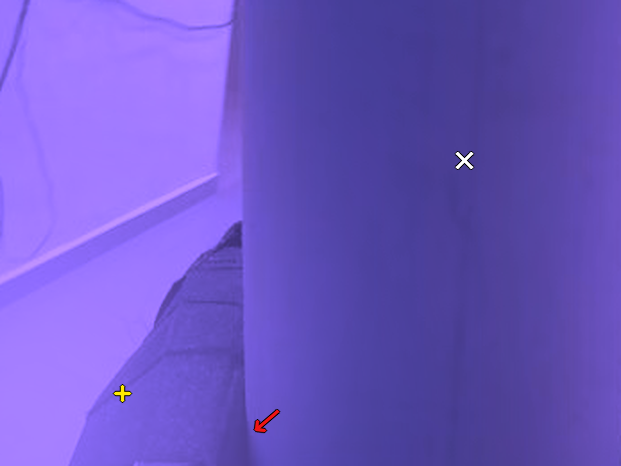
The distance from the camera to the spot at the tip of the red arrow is 6.4 cm.
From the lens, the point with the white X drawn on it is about 5.6 cm away.
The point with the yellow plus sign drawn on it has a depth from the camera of 6.6 cm.
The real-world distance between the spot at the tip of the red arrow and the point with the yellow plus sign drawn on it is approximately 1.2 cm.
